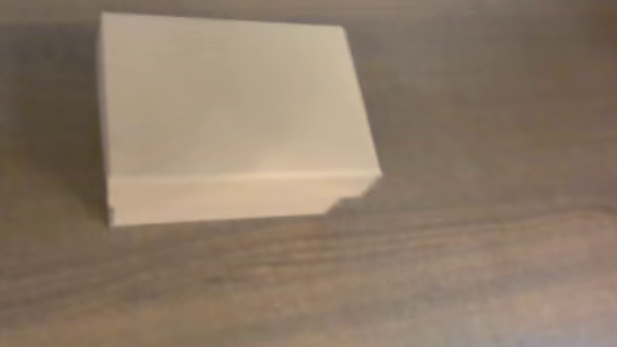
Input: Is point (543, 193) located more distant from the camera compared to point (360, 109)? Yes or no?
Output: yes
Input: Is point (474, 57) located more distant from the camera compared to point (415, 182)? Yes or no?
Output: yes
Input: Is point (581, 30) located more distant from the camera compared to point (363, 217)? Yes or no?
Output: yes
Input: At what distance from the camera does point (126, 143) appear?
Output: 0.326 m
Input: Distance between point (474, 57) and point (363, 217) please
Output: 0.273 m
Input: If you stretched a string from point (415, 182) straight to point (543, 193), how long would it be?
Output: 0.157 m
